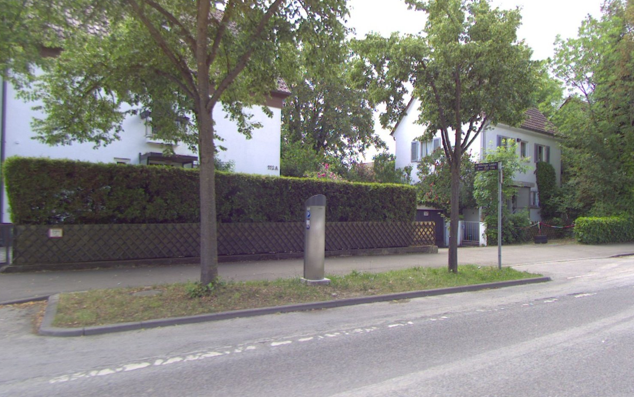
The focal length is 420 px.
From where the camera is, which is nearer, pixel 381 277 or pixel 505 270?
pixel 381 277

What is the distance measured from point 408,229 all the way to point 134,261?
28.6 ft

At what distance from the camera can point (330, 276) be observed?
30.1 feet

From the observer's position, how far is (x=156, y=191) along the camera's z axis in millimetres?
10557

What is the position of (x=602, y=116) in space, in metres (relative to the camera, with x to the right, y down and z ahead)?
(17.65, -4.85, 25.78)

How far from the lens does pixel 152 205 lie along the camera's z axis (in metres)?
10.4

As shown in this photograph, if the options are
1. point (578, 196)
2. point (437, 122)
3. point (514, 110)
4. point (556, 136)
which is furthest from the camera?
point (556, 136)

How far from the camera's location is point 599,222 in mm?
20691

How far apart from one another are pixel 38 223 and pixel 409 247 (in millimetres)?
10657

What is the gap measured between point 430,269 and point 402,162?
18.9m

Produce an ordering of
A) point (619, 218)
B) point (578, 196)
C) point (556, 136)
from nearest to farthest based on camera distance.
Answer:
point (619, 218) < point (578, 196) < point (556, 136)

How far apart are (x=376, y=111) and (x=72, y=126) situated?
6.97 meters

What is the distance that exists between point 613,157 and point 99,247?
2533cm

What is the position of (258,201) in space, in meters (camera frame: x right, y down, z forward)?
(-1.63, 0.08, 11.71)

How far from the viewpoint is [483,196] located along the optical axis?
21413 millimetres

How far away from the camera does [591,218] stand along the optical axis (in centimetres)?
2027

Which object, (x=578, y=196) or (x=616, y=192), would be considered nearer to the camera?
(x=616, y=192)

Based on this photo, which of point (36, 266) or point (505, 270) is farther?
point (505, 270)

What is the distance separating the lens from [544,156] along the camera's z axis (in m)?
28.3

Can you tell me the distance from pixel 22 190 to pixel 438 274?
9153 mm

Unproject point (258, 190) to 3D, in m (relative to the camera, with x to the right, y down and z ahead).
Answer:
(-1.62, -0.21, 11.73)

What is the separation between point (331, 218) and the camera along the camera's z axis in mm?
13001

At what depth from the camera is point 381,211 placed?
14776 mm
